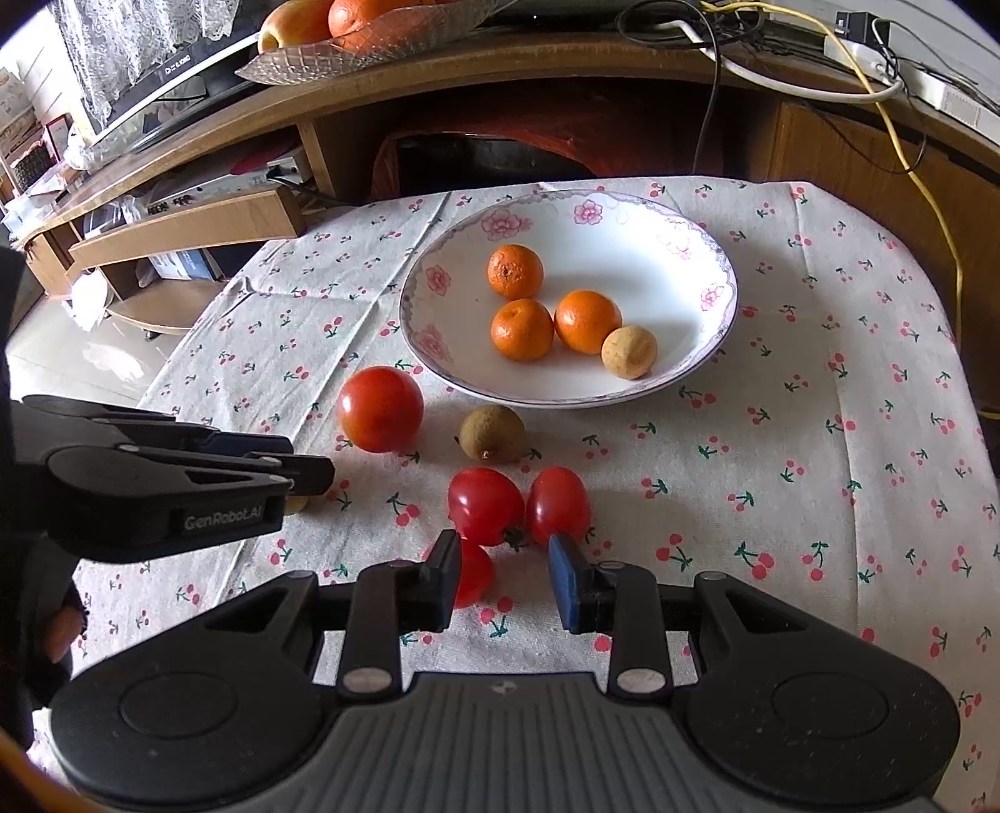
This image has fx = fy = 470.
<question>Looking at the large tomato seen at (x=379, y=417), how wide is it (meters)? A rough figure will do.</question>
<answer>0.04 meters</answer>
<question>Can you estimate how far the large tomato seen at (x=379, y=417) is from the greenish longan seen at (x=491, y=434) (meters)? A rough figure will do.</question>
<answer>0.05 meters</answer>
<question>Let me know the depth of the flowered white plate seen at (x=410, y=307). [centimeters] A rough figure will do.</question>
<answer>25 centimeters</answer>
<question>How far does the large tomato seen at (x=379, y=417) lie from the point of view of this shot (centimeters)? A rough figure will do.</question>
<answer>21 centimeters</answer>
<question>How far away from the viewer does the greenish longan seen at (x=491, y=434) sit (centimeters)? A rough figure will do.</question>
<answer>20 centimeters</answer>
